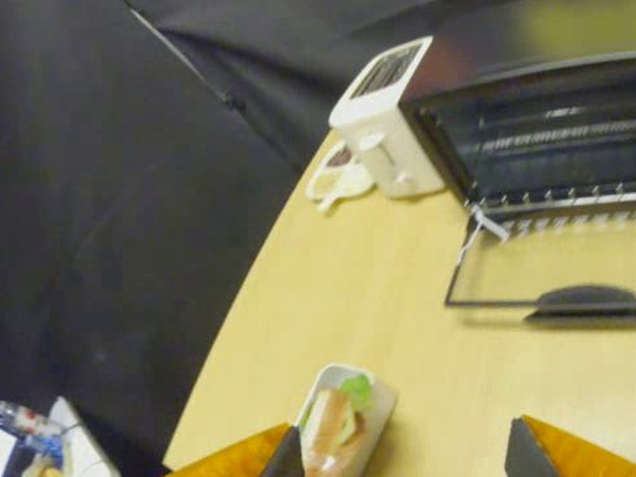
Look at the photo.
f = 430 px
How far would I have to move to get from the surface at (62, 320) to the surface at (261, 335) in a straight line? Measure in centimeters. 60.8 cm
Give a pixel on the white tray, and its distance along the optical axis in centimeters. (338, 431), 28.0 cm
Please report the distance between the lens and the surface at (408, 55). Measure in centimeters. 53.2 cm
